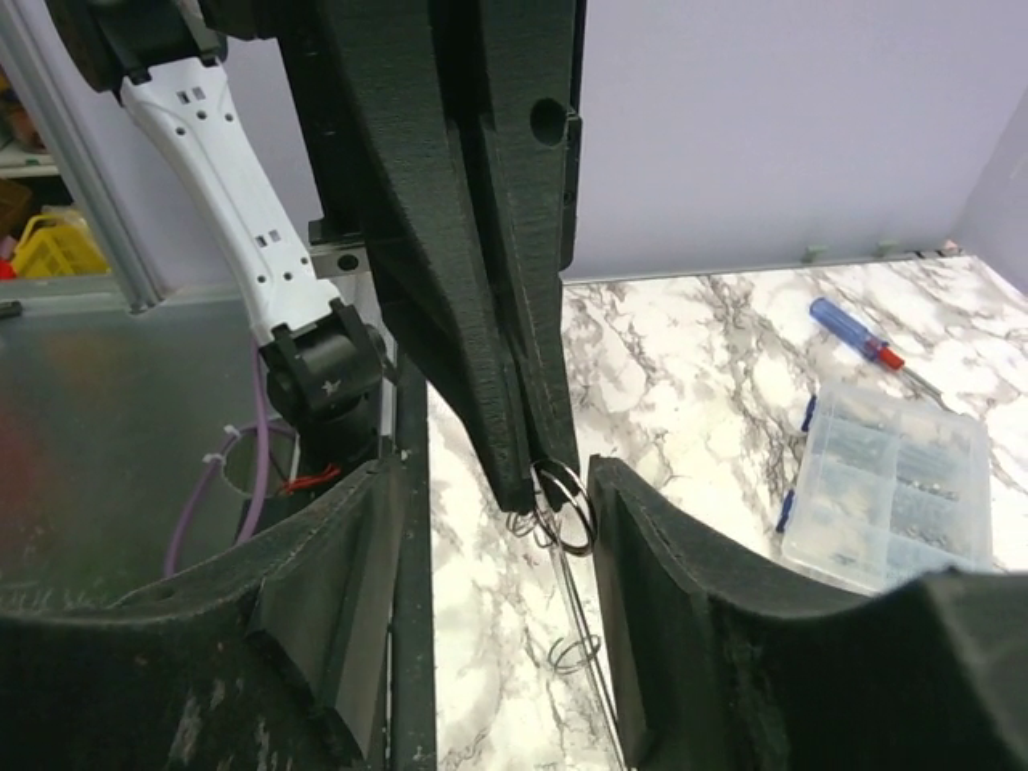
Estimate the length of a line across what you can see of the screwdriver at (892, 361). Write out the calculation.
True size ≈ 16.3 cm
Edge pixels: (812, 303), (942, 398)
Size in the image = √((942 - 812)² + (398 - 303)²) = 161 px
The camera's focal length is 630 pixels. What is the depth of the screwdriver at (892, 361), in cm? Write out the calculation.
Distance from the camera = focal length × true size / size in the image = 630 × 16.3 / 161 = 63.8 cm
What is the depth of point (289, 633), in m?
0.075
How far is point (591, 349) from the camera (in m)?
0.673
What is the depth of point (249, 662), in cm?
6.4
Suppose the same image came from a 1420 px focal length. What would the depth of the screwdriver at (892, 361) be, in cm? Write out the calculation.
Distance from the camera = focal length × true size / size in the image = 1420 × 16.3 / 161 = 143.8 cm
